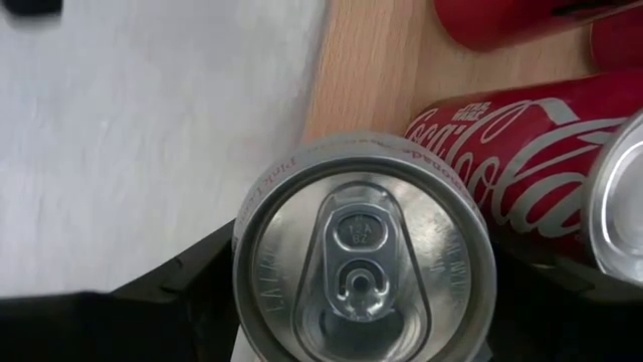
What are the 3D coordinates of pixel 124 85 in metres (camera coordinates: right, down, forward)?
(-0.132, -0.065, 0.216)

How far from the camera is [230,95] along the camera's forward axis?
0.742 ft

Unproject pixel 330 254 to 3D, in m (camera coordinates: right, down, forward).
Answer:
(0.002, 0.016, 0.074)

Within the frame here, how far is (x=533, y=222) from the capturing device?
3.63 inches

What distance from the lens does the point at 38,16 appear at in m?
0.202

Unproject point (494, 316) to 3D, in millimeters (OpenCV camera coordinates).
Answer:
(43, 33, 80)

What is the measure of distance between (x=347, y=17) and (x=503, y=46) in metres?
0.085

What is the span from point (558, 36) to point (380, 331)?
215 millimetres

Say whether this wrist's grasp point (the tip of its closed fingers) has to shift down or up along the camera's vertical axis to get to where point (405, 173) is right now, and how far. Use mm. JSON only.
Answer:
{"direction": "up", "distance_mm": 21}

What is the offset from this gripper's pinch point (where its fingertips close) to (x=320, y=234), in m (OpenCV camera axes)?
(-0.011, -0.007, -0.035)

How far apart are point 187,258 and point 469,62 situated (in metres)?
0.189

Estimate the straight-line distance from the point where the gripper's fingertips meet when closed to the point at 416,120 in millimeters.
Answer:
103

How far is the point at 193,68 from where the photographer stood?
0.721 feet

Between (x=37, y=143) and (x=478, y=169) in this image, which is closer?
(x=478, y=169)

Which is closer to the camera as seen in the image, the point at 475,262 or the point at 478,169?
the point at 475,262

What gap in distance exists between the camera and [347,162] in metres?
0.073

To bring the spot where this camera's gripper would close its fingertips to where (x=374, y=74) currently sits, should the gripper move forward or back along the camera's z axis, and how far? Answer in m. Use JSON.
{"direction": "forward", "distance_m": 0.081}

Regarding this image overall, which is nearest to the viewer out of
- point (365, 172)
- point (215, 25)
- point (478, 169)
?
point (365, 172)

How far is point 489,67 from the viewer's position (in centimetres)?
19.3

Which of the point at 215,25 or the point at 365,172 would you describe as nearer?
the point at 365,172

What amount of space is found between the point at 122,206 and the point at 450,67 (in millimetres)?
238

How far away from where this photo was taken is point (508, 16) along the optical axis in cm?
13.5

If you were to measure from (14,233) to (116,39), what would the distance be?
0.153 metres

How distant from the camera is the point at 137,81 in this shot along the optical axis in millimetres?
217

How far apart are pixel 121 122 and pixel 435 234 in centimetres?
22.5

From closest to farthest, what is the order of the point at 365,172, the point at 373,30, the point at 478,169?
the point at 365,172 < the point at 478,169 < the point at 373,30

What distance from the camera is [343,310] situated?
7.5 centimetres
